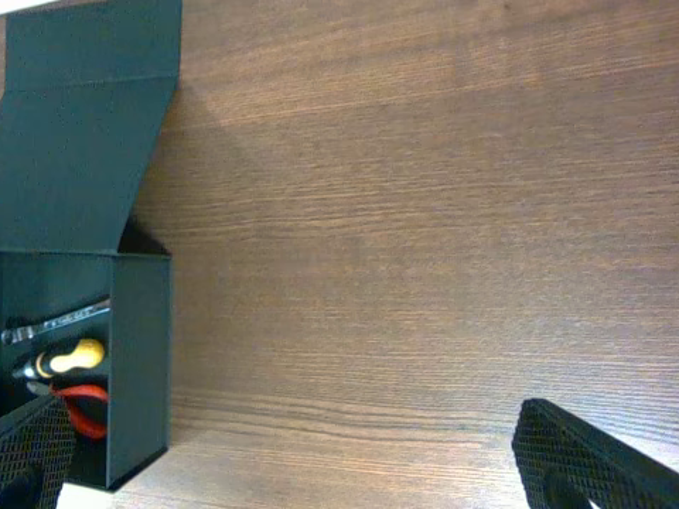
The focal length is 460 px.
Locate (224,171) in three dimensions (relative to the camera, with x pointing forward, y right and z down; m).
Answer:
(0.399, -0.103, -0.074)

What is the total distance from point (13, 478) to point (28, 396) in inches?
18.04

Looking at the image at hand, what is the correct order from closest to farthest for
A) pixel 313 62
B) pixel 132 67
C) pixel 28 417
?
pixel 28 417 → pixel 313 62 → pixel 132 67

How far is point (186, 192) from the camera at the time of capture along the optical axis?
1.331 feet

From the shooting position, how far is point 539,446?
0.091 meters

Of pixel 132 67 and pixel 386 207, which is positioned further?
pixel 132 67

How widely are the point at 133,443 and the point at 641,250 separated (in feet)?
1.354

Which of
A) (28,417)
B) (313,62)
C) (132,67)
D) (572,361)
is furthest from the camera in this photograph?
(132,67)

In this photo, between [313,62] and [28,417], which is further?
[313,62]

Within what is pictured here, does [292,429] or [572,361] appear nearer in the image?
[572,361]

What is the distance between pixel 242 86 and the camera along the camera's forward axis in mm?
396

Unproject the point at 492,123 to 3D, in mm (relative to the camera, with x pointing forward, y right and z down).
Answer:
(363, 116, -100)

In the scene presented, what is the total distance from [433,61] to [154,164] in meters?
0.258

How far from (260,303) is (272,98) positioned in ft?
0.583

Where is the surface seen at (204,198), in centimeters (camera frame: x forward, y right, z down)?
(40.2, -12.2, -5.0)

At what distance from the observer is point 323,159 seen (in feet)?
1.263

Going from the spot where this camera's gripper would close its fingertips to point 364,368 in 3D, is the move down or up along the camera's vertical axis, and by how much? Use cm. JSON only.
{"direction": "down", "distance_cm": 5.9}

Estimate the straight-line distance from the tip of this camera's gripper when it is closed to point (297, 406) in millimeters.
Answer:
311

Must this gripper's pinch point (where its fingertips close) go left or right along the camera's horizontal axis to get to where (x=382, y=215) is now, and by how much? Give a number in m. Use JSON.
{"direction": "right", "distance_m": 0.044}

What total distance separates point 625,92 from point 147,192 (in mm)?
393

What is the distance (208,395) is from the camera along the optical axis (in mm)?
403

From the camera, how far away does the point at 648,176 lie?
34.7cm

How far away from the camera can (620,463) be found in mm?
71

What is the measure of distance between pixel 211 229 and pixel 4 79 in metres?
0.284

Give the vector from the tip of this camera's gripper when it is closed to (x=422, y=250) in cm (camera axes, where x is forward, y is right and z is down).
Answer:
(27.8, 7.4, -3.7)

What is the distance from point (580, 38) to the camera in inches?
13.90

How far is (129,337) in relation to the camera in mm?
350
